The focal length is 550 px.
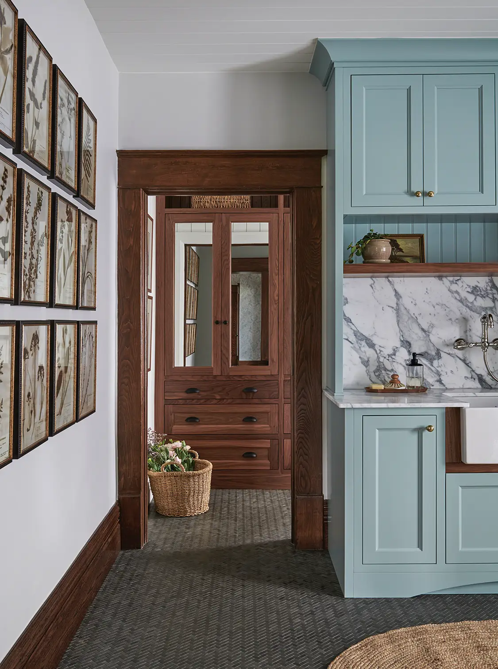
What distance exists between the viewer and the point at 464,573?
2.52 metres

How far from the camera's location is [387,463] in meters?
2.51

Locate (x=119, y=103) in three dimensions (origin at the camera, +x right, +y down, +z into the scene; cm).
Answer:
(-73, -130, 310)

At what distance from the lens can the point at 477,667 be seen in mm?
1957

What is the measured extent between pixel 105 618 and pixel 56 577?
445mm

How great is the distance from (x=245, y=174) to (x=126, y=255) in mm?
803

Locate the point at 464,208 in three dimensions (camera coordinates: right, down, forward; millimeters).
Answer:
(1073, -630, 2748)

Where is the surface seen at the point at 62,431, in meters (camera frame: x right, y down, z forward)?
(-0.70, 0.37, 2.08)

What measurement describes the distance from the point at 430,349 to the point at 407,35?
5.42ft

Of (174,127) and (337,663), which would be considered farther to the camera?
(174,127)

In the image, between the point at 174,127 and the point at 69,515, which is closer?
the point at 69,515

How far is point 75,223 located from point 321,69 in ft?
5.29

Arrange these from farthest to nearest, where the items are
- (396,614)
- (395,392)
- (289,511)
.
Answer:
(289,511), (395,392), (396,614)

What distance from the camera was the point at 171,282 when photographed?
4277mm

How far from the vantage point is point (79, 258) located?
2256 millimetres

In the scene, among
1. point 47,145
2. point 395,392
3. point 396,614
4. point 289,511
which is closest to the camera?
point 47,145

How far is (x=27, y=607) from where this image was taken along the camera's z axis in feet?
5.66

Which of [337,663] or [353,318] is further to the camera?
[353,318]

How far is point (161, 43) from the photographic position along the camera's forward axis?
2803 millimetres

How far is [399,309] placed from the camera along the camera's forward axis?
3.20 m

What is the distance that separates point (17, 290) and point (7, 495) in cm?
59

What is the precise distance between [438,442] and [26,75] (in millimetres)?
2159

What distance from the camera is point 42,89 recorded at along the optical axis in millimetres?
1800
